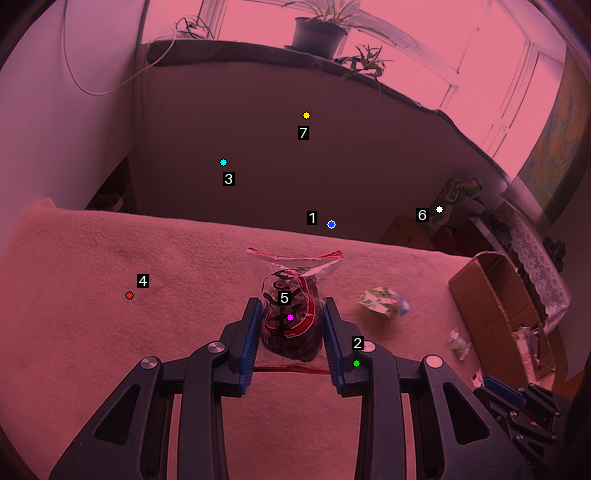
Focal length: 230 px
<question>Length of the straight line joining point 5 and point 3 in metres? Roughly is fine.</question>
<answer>Around 0.61 m.</answer>
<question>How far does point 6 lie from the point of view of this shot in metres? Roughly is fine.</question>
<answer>Around 0.78 m.</answer>
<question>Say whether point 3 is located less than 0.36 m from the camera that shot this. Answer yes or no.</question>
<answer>No.</answer>
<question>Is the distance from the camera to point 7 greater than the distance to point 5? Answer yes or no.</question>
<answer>Yes.</answer>
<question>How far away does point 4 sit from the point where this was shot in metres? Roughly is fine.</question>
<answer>Around 0.15 m.</answer>
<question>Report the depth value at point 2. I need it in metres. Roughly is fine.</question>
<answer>Around 0.07 m.</answer>
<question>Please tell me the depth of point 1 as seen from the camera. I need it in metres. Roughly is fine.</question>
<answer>Around 0.85 m.</answer>
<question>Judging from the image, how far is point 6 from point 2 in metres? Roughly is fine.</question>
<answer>Around 0.94 m.</answer>
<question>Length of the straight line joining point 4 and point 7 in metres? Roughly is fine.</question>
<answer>Around 0.56 m.</answer>
